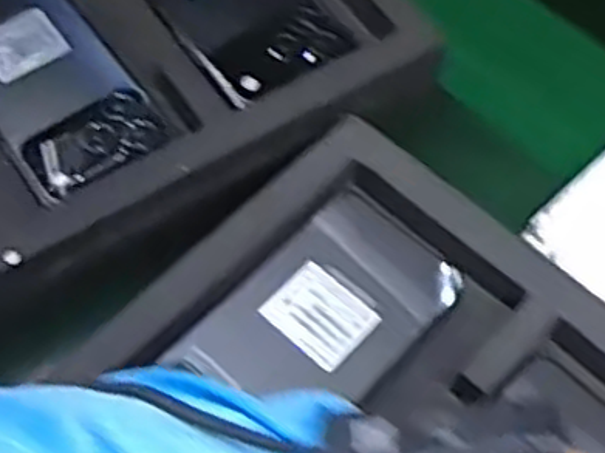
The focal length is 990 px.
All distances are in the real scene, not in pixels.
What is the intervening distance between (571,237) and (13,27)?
0.322 m

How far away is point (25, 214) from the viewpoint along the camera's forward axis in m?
0.475

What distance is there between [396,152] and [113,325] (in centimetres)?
15.8

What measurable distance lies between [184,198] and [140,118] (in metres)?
0.052

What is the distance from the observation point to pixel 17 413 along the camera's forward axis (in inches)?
12.40

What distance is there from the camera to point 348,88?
500mm

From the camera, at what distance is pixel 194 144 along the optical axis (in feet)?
1.574

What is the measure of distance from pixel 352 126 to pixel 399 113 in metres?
0.062

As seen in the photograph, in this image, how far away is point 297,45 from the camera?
0.525m

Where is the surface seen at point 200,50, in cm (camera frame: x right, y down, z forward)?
(-5.5, -9.5, 52.6)

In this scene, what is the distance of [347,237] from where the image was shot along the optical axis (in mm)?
473

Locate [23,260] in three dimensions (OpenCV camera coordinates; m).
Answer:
(-0.129, 0.016, 0.451)

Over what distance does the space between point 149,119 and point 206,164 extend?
50 mm

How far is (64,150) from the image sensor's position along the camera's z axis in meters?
0.493

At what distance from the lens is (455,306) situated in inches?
17.76

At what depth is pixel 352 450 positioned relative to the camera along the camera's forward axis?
29.7 cm

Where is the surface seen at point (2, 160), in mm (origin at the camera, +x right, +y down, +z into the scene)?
(-157, -35, 505)
